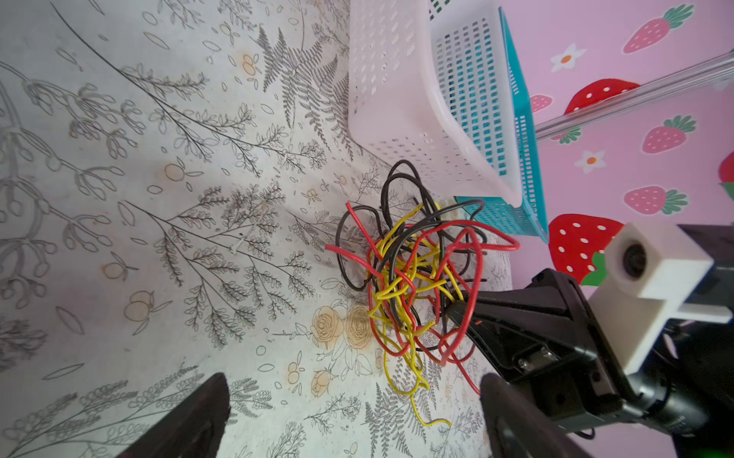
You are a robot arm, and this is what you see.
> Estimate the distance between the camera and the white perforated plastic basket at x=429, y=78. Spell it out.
fifteen centimetres
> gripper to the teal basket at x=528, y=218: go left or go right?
right
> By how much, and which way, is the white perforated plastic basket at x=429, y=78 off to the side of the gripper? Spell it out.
right by five centimetres
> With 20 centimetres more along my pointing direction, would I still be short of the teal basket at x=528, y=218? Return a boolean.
true
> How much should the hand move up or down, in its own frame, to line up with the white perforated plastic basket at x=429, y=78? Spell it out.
up by ten centimetres
